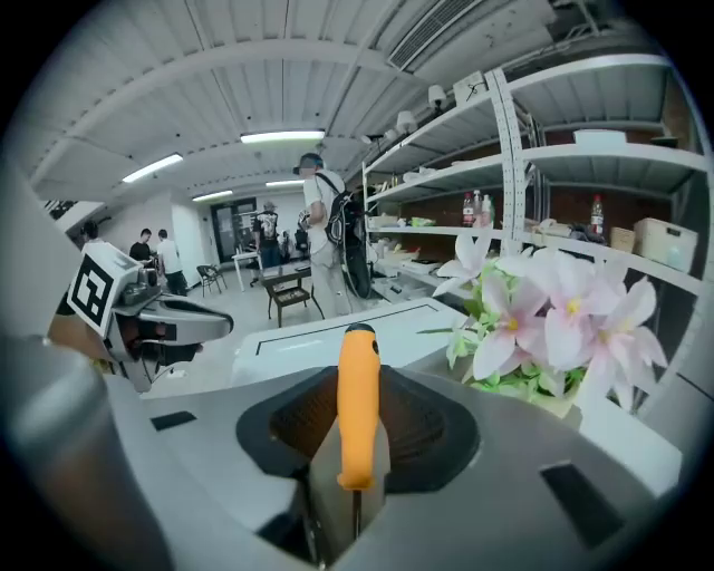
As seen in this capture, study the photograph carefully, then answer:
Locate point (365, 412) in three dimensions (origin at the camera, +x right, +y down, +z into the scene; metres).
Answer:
(0.004, 0.074, 0.086)

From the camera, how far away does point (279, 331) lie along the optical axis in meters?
0.419

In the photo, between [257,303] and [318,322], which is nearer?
[318,322]

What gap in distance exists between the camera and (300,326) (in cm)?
44.4

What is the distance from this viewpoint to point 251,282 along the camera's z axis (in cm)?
343.0

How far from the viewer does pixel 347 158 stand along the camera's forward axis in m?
3.615

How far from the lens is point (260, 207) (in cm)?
493.7

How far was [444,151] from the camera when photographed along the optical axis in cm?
138.2

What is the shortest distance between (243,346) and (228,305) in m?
2.980

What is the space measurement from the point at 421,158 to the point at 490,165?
1226 mm

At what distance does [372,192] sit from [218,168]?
3.807 metres

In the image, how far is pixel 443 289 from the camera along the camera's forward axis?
130mm

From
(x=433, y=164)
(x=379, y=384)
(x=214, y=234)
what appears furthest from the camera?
(x=214, y=234)

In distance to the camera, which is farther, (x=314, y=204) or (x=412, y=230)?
(x=412, y=230)

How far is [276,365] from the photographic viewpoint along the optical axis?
0.306 meters

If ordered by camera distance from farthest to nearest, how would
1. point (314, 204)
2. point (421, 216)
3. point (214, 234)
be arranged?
1. point (214, 234)
2. point (421, 216)
3. point (314, 204)

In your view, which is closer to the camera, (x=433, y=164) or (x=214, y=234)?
(x=433, y=164)

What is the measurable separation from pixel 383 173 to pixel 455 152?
108.8 centimetres

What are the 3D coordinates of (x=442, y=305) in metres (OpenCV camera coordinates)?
(0.272, 0.062, 0.517)

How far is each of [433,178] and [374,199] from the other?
1041 millimetres

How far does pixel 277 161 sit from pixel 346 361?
484.8 cm

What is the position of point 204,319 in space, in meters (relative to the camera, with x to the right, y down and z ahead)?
(-0.164, 0.036, 0.142)

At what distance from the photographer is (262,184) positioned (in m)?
4.145
